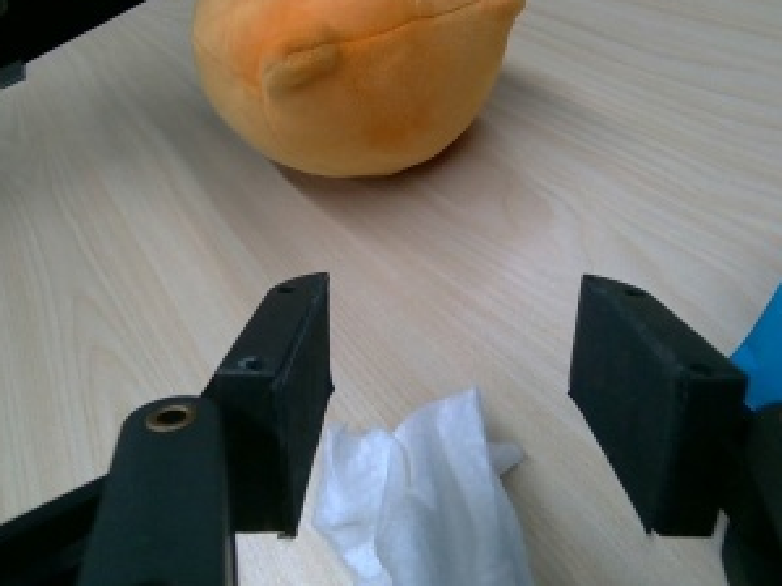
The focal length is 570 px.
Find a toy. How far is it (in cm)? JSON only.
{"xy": [349, 48], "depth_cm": 19.7}
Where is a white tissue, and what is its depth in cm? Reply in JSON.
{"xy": [414, 516], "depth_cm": 13.7}
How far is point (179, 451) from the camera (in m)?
0.06
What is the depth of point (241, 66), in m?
0.21
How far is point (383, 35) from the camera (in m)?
0.20
